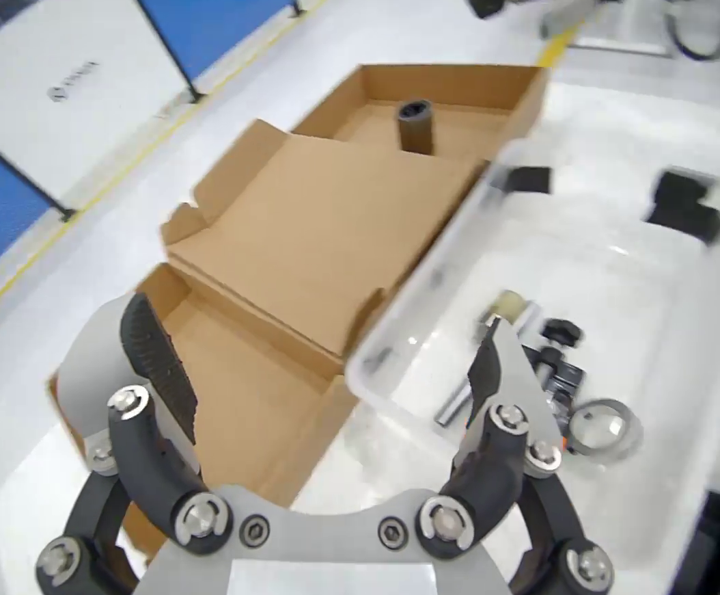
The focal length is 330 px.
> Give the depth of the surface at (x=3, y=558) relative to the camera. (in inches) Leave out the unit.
11.5
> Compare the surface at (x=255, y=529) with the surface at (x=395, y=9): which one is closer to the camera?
surface at (x=255, y=529)
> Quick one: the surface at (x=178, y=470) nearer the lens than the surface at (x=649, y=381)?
Yes
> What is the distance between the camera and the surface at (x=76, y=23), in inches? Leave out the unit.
71.4
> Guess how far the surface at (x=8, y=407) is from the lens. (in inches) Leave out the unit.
51.6
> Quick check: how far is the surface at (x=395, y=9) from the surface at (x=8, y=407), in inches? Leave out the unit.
148.4
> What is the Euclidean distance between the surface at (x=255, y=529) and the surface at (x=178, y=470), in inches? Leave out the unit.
0.9
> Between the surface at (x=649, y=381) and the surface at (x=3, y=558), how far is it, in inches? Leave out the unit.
27.8
